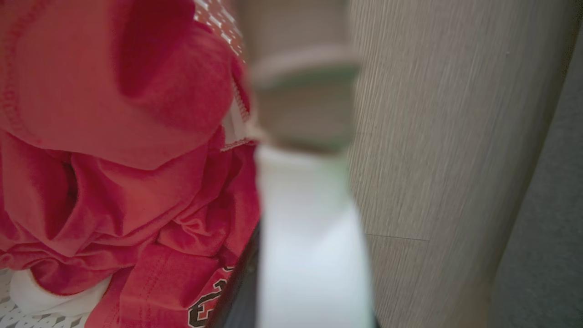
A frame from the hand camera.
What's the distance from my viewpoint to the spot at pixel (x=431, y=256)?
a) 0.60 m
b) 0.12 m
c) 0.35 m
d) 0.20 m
d
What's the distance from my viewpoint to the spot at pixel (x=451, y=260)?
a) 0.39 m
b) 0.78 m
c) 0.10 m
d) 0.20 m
d
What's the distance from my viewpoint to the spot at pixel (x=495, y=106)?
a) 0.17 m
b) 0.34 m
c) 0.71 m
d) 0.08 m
a
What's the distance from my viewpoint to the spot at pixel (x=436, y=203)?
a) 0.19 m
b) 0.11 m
a
